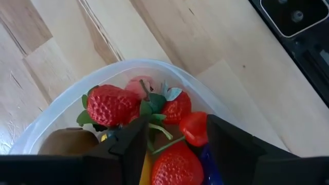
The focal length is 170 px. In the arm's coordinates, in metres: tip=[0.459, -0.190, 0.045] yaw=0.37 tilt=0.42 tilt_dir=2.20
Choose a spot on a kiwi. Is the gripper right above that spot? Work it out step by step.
Kiwi: pixel (65, 144)
Spot straight below the gripper: (181, 121)
Error right in the image ≈ -0.086 m
Error up in the image ≈ -0.017 m
Image right, in the arm's axes = (cos(yaw), sin(yaw)) = (cos(0.37), sin(0.37)) = (0.932, 0.362)
Image up, in the arm's axes = (-sin(yaw), cos(yaw)) = (-0.362, 0.932)
Move = error right × image right + error up × image up = -0.086 × (0.932, 0.362) + (-0.017) × (-0.362, 0.932) = (-0.074, -0.047) m
Goal = tip + move = (0.459, -0.190) + (-0.074, -0.047) = (0.385, -0.237) m
Distance to move = √((-0.074)² + (-0.047)²) = 0.088 m
Lined up (within 0.02 m)? 0.088 ≥ 0.02, so no
